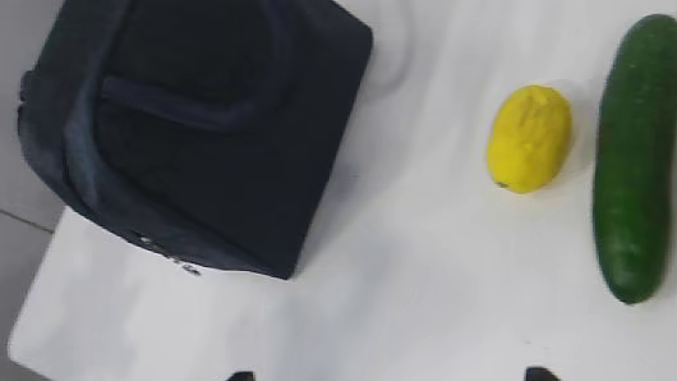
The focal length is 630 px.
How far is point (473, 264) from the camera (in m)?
0.414
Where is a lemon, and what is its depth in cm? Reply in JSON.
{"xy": [529, 139], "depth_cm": 37.6}
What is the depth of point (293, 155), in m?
0.479
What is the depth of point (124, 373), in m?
0.599
